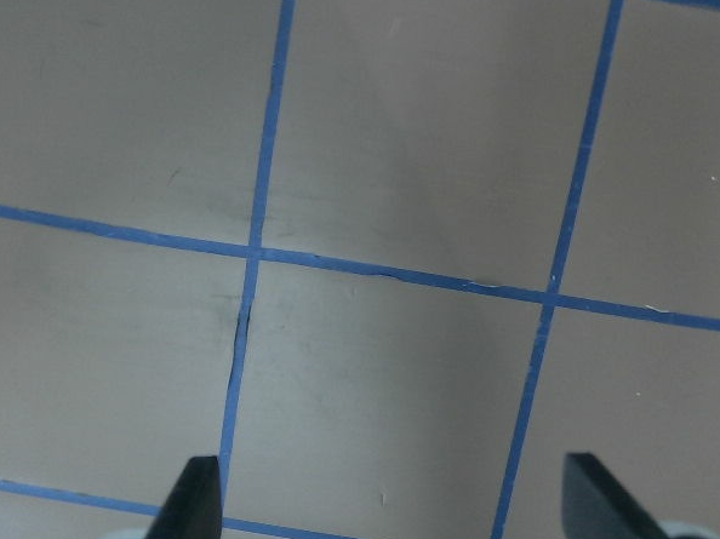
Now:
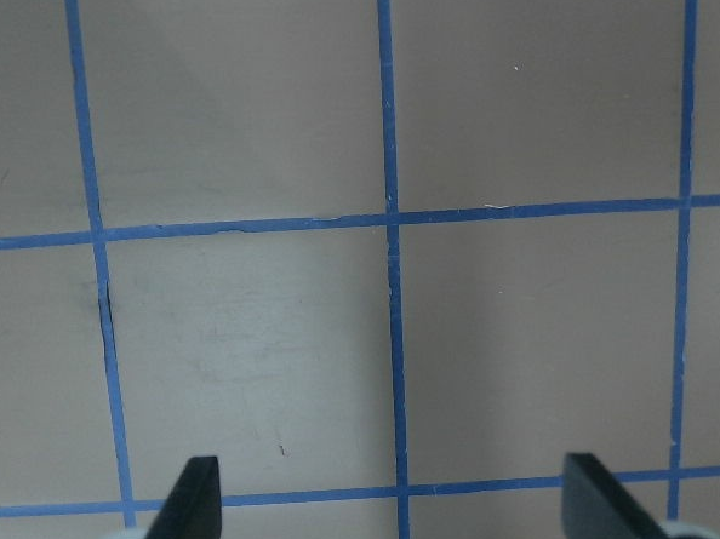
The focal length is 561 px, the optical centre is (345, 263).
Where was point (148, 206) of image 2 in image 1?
[311, 234]
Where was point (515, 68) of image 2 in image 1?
[711, 178]
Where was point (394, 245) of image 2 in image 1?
[545, 325]
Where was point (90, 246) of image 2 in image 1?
[243, 261]
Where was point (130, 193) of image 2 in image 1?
[296, 217]
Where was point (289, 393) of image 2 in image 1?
[403, 446]
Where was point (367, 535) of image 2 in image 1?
out of view
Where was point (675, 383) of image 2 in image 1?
out of view
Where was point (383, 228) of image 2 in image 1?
[539, 306]
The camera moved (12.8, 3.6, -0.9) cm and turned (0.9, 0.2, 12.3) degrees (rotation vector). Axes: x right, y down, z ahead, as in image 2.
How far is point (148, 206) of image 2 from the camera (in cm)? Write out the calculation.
Same point in image 1: (311, 234)
Lens distortion: small
Without the rotation = (311, 234) rotated by (-0.9, -0.2, -12.3) degrees = (305, 251)
Disparity in x = 305 − 148 = 157 px
Pixels from centre = 305 − 345 = -40 px
Depth = (focal length × move right − pixels from centre × move ahead) / disparity = (561 × 12.8 − (-40) × (-0.9)) / 157 = (7180.8 − 36) / 157 = 7144.8 / 157 = 45.5 cm
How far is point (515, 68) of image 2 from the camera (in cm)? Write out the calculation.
Same point in image 1: (711, 178)
Lens distortion: small
Without the rotation = (711, 178) rotated by (-0.9, -0.2, -12.3) degrees = (682, 112)
Disparity in x = 682 − 515 = 167 px
Pixels from centre = 682 − 345 = 337 px
Depth = (focal length × move right − pixels from centre × move ahead) / disparity = (561 × 12.8 − 337 × (-0.9)) / 167 = (7180.8 − (-303.3)) / 167 = 7484.1 / 167 = 44.8 cm
